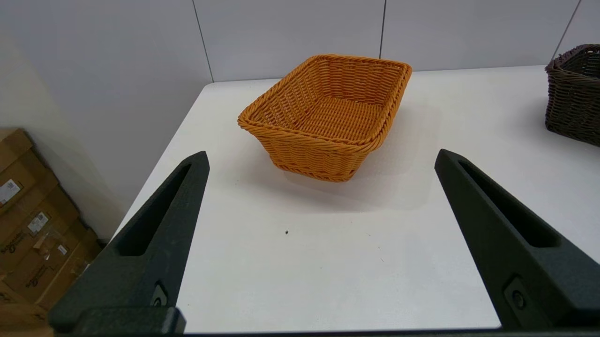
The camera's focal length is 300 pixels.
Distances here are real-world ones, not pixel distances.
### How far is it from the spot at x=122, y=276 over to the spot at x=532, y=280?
Roughly 9.6 centimetres.

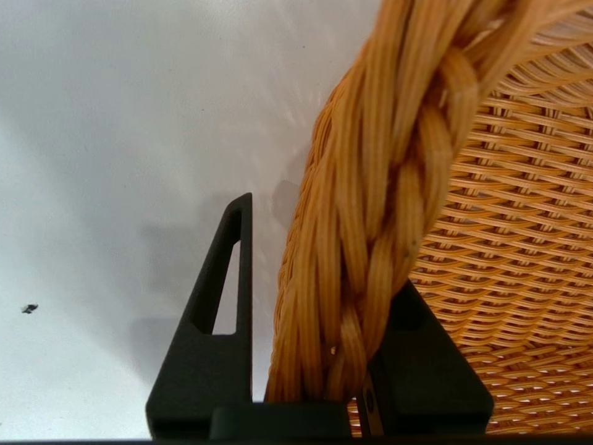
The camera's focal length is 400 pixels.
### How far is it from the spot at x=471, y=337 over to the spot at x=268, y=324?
Roughly 8.5 centimetres.

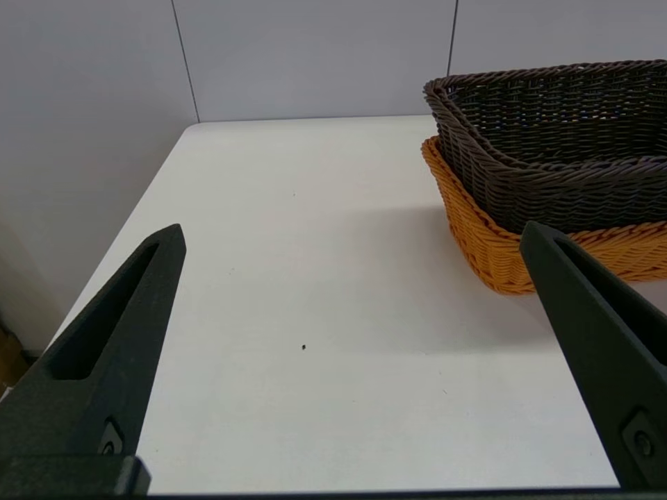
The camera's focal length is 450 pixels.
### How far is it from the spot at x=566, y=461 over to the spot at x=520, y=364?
Roughly 7.6 centimetres.

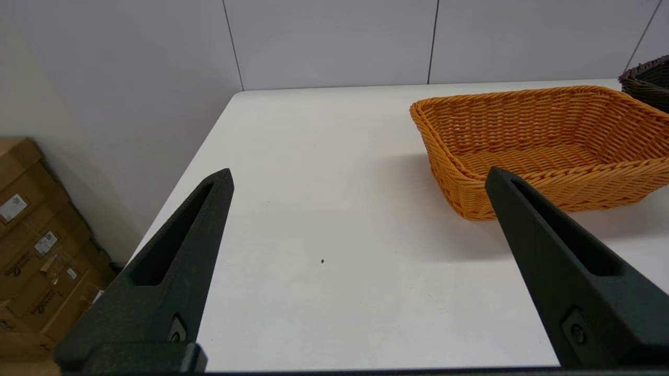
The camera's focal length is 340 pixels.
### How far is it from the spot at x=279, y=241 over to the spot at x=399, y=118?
Roughly 33.0 centimetres.

